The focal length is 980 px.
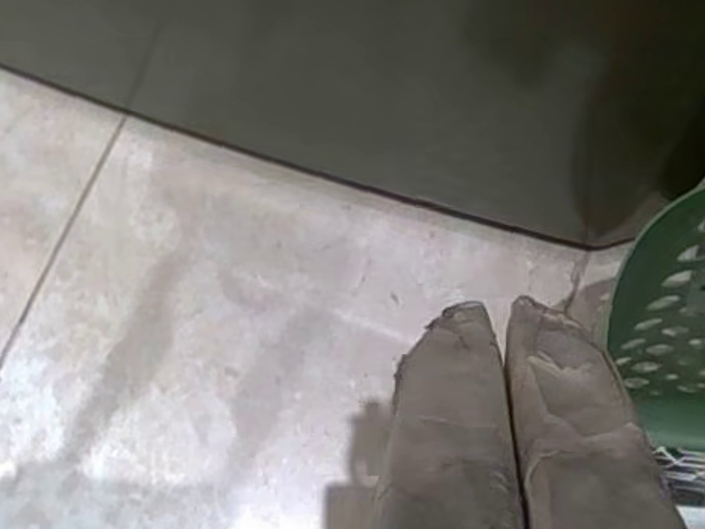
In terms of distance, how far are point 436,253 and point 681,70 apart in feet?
0.828

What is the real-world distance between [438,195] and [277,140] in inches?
4.31

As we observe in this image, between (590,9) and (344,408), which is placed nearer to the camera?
(590,9)

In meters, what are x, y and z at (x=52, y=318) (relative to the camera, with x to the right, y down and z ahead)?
(-0.195, 0.037, 0.661)

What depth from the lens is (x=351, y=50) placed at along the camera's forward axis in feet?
1.719

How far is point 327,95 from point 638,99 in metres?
0.179

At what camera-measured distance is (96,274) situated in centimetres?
67.1

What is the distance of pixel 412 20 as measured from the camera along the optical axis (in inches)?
19.07

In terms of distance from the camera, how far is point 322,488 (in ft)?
2.047

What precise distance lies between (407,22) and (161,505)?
1.094 feet

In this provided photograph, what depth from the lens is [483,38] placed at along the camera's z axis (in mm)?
479

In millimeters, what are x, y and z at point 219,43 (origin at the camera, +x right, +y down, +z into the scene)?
(-71, -119, 563)

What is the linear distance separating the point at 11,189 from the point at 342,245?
22.6 cm

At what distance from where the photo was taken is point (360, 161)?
642 millimetres

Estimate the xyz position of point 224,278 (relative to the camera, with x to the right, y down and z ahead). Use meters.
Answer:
(-0.084, 0.011, 0.670)

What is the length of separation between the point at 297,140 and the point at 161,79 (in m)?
0.089

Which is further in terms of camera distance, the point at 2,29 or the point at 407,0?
the point at 2,29

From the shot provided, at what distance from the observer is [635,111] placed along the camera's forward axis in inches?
19.49

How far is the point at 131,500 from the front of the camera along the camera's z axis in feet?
2.039

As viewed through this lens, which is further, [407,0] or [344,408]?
[344,408]

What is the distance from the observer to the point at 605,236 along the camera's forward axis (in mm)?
638
